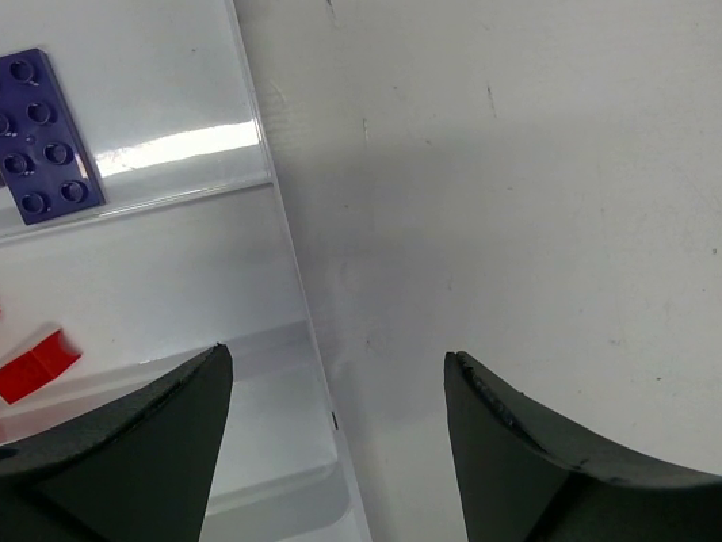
Operator: Tell me the distance from the viewpoint to the purple plate at pixel (31, 134). Use centimetres. Reply in plain English.
Robot: The purple plate at pixel (31, 134) sits 21.3 centimetres from the camera.
Operator: Report the depth value at the spot at pixel (31, 416). Use centimetres. Reply in plain English.
Robot: The spot at pixel (31, 416) has a depth from the camera of 24.0 centimetres.
Operator: What's the depth to the white tray at pixel (281, 252)? Use centimetres. Reply in plain English.
Robot: The range from the camera to the white tray at pixel (281, 252) is 25.0 centimetres.
Operator: How far does the camera sit from the spot at pixel (668, 371)? Use centimetres. Reply in plain English.
Robot: The camera is separated from the spot at pixel (668, 371) by 30.9 centimetres.
Operator: From the camera, how far is the spot at pixel (290, 378)? Use centimetres. Reply in plain English.
Robot: In camera coordinates, the spot at pixel (290, 378) has a depth of 26.1 centimetres.
Operator: Depth reading at the spot at pixel (671, 155)? Use centimetres. Reply in plain English.
Robot: From the viewpoint of this photo, the spot at pixel (671, 155) is 28.4 centimetres away.
Operator: Next: the spot at pixel (110, 7) or the spot at pixel (519, 527), which is closer to the camera? Reply in plain English.
Robot: Of the spot at pixel (110, 7) and the spot at pixel (519, 527), the one in front from the camera's view is the spot at pixel (519, 527).
Operator: depth of the spot at pixel (707, 149)
Use centimetres. Reply in plain English.
Robot: The z-distance from the camera to the spot at pixel (707, 149) is 28.8 centimetres.
